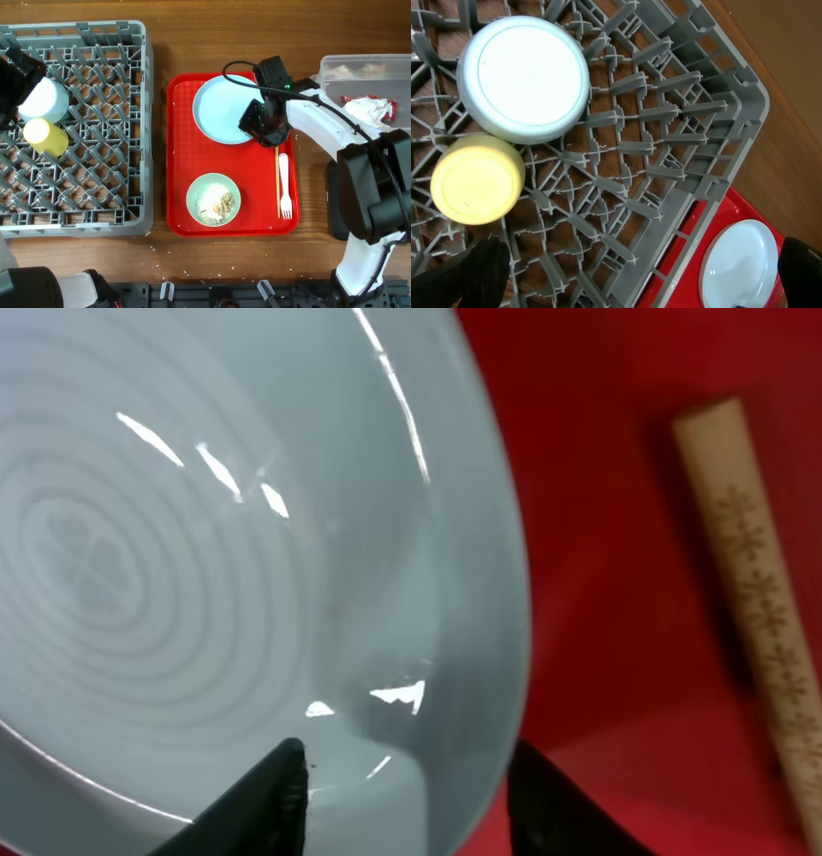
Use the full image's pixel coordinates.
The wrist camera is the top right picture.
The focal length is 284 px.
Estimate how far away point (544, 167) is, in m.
0.32
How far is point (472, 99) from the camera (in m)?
0.22
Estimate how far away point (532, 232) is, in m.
0.31
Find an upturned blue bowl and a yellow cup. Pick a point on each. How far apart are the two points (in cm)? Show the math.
Upturned blue bowl: at (523, 77), depth: about 23.0 cm
Yellow cup: at (479, 179), depth: about 19.8 cm
Offset across the image: about 8.2 cm
Depth offset = 23.0 - 19.8 = 3.2 cm
Total distance = sqrt(offset across the image^2 + depth offset^2) = sqrt(8.2^2 + 3.2^2) = 8.8 cm
